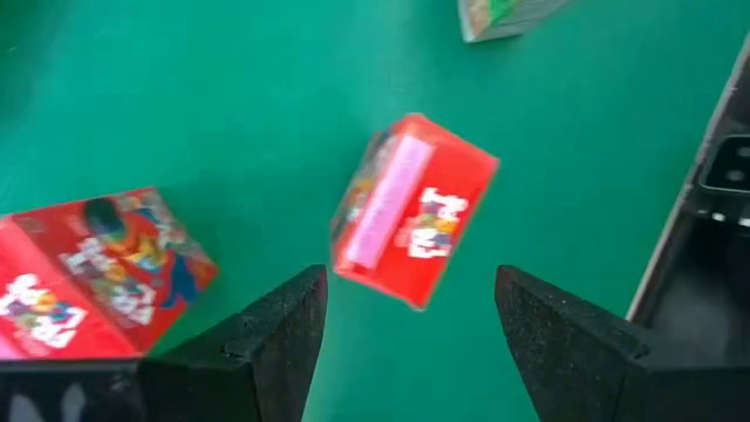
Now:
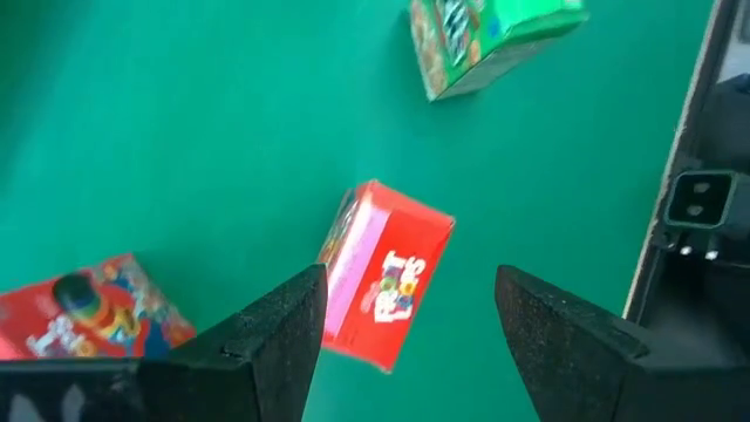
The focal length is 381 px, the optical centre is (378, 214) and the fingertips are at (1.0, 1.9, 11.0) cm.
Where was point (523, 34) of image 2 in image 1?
out of view
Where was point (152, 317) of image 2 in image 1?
[177, 249]
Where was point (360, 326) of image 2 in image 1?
[394, 261]
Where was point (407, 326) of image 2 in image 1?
[443, 264]
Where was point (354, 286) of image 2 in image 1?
[390, 220]
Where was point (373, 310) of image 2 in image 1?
[409, 245]
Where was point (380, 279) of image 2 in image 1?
[418, 215]
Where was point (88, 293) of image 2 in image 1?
[115, 219]
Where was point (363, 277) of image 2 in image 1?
[400, 212]
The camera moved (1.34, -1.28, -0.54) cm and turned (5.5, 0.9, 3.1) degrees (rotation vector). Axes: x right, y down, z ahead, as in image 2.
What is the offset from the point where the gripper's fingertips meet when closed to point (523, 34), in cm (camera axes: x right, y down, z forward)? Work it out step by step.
In image 1: out of view, so can't triangulate
Estimated depth ≈ 16.4 cm
Right of the camera = (x - centre x) * depth / focal length = (523 - 378) * 16.4 / 381 = 6.2 cm
Down from the camera = (y - centre y) * depth / focal length = (34 - 214) * 16.4 / 381 = -7.7 cm
Offset = (right, down, depth) - fingertips = (6.2, -7.7, 16.4) - (1.0, 1.9, 11.0) = (5.2, -9.6, 5.4) cm
If I closed now, would that point be between the fingertips? no
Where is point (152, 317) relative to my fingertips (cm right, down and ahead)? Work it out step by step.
In image 1: (177, 249)
Lens distortion: small
Without the rotation = (177, 249) rotated by (-5.5, -0.9, -3.1) degrees = (169, 298)
Disparity in y = 298 - 317 = -19 px
Pixels from centre = 298 - 214 = 84 px
Depth = (focal length * move down - pixels from centre * move ahead) / disparity = (381 * (-1.28) - 84 * (-0.54)) / (-19) = (-487.68 - (-45.36)) / (-19) = -442.32 / (-19) = 23.3 cm
Right of the camera = (x - centre x) * depth / focal length = (152 - 378) * 23.3 / 381 = -13.8 cm
Down from the camera = (y - centre y) * depth / focal length = (317 - 214) * 23.3 / 381 = 6.3 cm
Offset = (right, down, depth) - fingertips = (-13.8, 6.3, 23.3) - (1.0, 1.9, 11.0) = (-14.8, 4.4, 12.3) cm
If I closed now, would that point be between the fingertips? no
